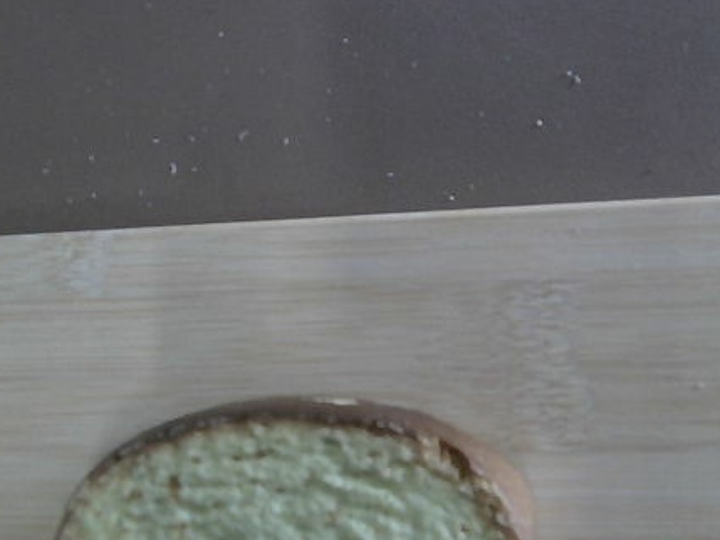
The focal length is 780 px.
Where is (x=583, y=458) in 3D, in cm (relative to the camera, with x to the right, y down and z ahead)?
(4.9, 4.2, 16.8)

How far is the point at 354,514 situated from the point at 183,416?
43 mm

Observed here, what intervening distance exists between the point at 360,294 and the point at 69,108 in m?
0.101

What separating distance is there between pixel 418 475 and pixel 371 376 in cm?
3.1

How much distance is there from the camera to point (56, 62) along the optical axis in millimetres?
221

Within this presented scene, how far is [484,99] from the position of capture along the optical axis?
195 mm

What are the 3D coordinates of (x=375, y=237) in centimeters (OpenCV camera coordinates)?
(0.4, -0.8, 18.1)

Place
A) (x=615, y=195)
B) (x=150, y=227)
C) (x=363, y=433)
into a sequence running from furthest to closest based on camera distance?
1. (x=150, y=227)
2. (x=615, y=195)
3. (x=363, y=433)

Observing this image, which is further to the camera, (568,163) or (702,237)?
(568,163)

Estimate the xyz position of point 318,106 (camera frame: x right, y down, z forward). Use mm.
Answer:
(-11, -42, 204)

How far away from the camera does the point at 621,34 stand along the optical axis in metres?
0.189

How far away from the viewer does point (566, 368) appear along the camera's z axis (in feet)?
0.559

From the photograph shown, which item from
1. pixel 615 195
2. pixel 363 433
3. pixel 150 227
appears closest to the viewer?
pixel 363 433

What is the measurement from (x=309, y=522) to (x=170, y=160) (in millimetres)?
105

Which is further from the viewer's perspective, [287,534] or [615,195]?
[615,195]

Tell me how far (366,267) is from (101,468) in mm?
73

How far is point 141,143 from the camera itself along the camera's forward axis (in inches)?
8.40

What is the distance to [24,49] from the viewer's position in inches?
8.79

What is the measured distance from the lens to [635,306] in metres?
0.168

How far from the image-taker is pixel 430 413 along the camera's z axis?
17.6 cm

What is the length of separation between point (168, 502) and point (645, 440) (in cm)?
10.3

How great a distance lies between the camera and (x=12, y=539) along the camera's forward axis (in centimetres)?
19.2

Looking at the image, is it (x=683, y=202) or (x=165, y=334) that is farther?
(x=165, y=334)
